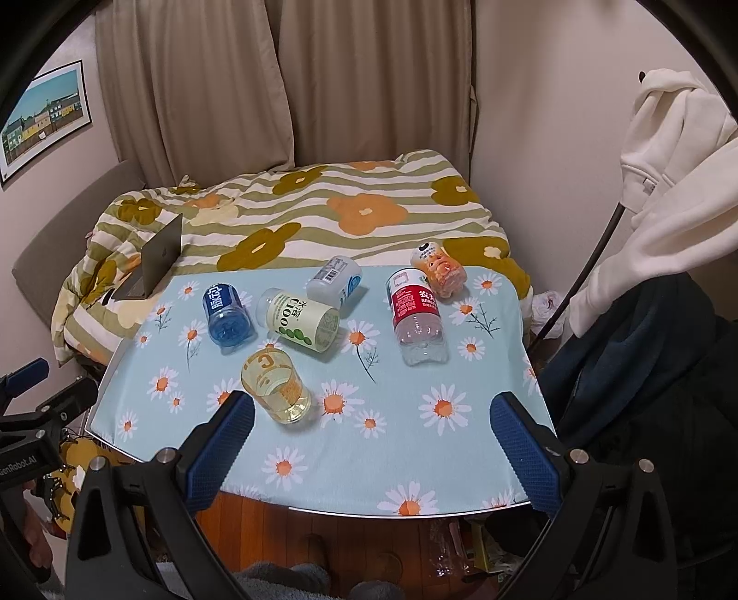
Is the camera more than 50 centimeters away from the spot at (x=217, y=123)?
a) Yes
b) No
a

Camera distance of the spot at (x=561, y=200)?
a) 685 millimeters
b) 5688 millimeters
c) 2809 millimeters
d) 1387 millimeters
a

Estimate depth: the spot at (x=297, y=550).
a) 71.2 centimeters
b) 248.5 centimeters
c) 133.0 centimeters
a

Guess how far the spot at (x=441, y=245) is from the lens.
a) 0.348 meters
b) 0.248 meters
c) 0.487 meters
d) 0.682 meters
d

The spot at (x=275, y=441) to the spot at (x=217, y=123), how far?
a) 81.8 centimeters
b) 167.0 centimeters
b

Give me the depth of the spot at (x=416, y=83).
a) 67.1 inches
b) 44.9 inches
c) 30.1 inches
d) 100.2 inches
b

